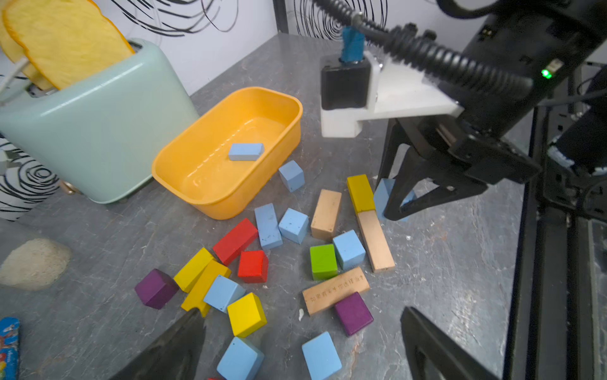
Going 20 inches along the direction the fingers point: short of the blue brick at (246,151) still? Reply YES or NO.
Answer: NO
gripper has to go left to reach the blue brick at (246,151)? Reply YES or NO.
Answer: YES
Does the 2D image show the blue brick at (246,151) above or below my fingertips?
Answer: above
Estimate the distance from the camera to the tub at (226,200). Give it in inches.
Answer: 11.2
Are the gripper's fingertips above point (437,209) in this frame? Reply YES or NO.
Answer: NO
